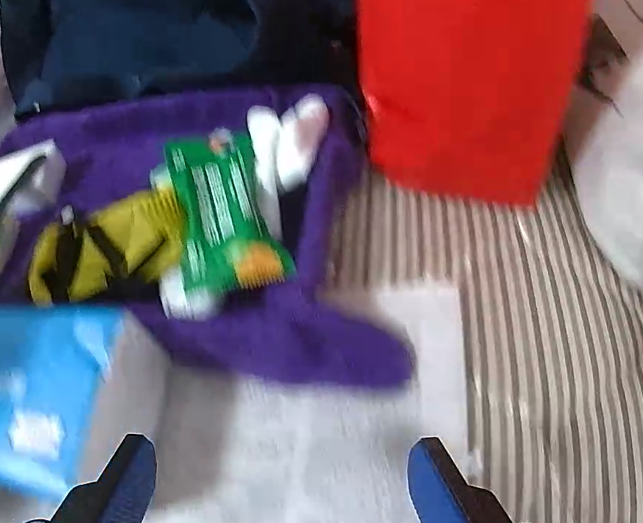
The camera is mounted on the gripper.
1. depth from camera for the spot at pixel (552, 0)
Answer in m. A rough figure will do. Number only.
0.17
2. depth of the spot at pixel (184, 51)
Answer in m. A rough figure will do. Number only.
0.36
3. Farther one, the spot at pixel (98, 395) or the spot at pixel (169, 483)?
spot at pixel (169, 483)
